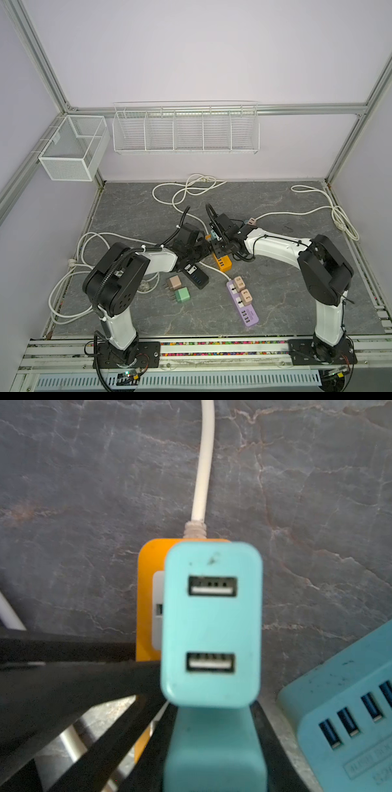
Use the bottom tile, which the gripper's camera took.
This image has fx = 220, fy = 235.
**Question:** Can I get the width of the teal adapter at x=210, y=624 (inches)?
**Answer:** About 1.0 inches.

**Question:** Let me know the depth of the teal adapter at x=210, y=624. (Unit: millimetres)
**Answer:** About 56 millimetres.

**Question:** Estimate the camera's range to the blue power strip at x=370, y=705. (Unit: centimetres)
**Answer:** About 10.0 centimetres.

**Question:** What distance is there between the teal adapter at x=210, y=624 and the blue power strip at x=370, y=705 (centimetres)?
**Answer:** About 9.4 centimetres.

